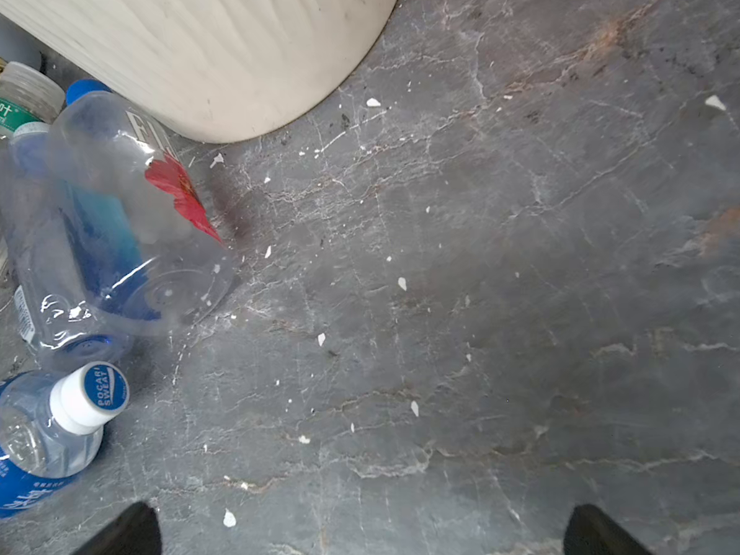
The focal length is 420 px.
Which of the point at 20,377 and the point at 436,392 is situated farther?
the point at 20,377

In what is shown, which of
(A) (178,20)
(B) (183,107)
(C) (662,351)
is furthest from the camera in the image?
(B) (183,107)

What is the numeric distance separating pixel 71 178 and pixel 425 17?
0.220m

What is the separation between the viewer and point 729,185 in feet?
0.559

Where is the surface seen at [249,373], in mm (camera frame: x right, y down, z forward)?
(-67, 50, 227)

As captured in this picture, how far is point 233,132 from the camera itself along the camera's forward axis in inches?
10.27

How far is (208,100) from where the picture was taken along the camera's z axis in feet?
0.759

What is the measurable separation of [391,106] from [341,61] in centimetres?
3.9

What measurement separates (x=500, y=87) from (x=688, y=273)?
11.9 centimetres

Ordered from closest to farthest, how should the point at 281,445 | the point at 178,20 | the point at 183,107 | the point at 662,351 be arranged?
the point at 662,351
the point at 178,20
the point at 281,445
the point at 183,107

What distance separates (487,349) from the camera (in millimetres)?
187

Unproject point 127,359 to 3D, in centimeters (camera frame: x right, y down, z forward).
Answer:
(-15.4, 4.9, 26.1)

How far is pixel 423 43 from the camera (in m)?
0.242

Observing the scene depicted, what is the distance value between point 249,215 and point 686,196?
0.726 feet

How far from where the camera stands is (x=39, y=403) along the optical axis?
8.24 inches

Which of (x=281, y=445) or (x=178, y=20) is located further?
(x=281, y=445)

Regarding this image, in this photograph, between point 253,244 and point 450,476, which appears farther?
point 253,244

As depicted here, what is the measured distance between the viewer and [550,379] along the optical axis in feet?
0.574

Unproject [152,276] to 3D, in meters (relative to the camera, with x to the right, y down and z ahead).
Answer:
(-0.103, 0.000, 0.195)

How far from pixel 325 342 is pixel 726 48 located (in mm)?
220

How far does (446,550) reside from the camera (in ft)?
0.565

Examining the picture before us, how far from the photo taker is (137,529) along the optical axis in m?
0.078

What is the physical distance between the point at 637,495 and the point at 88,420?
24.9 cm
